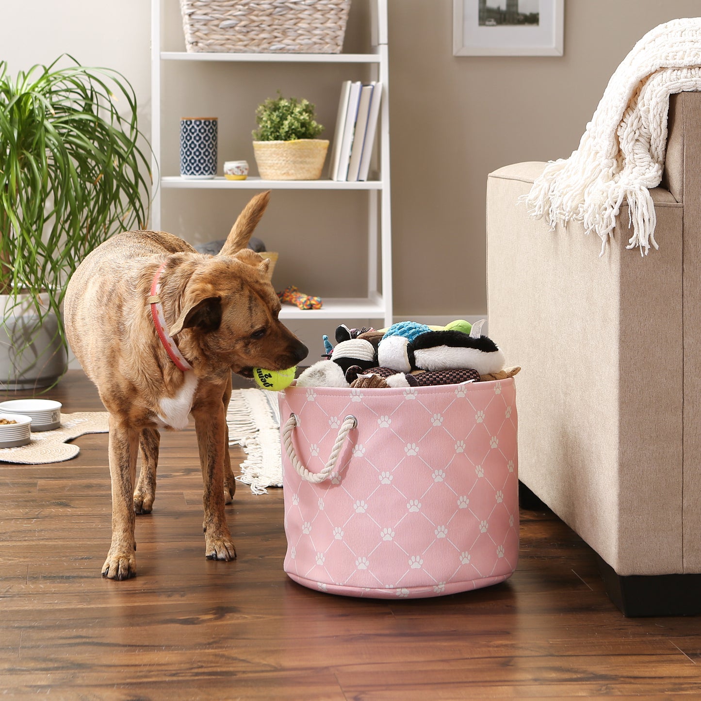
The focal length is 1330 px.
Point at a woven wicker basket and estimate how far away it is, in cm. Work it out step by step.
Pixel: (291, 158)
Endpoints: (256, 160), (325, 157)
Span in the image = √((325 − 256)² + (160 − 157)²) = 69 px
Actual span ≈ 17.3 cm
Distance = focal length × actual span ÷ span in the image = 1330 × 17.3 ÷ 69 = 333.5 cm
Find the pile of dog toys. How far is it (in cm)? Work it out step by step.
Pixel: (408, 357)
Endpoints: (299, 378), (519, 367)
Span in the image = √((519 − 299)² + (378 − 367)²) = 220 px
Actual span ≈ 33.9 cm
Distance = focal length × actual span ÷ span in the image = 1330 × 33.9 ÷ 220 = 204.9 cm
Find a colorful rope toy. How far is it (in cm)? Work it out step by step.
Pixel: (299, 299)
Endpoints: (277, 292), (321, 305)
Span in the image = √((321 − 277)² + (305 − 292)²) = 46 px
Actual span ≈ 11.7 cm
Distance = focal length × actual span ÷ span in the image = 1330 × 11.7 ÷ 46 = 338.3 cm
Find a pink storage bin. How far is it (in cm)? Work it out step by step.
Pixel: (401, 487)
Endpoints: (284, 494), (517, 483)
Span in the image = √((517 − 284)² + (494 − 483)²) = 233 px
Actual span ≈ 34.6 cm
Distance = focal length × actual span ÷ span in the image = 1330 × 34.6 ÷ 233 = 197.5 cm
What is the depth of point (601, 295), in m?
1.913
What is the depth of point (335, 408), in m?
1.967
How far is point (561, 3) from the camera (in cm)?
356.5
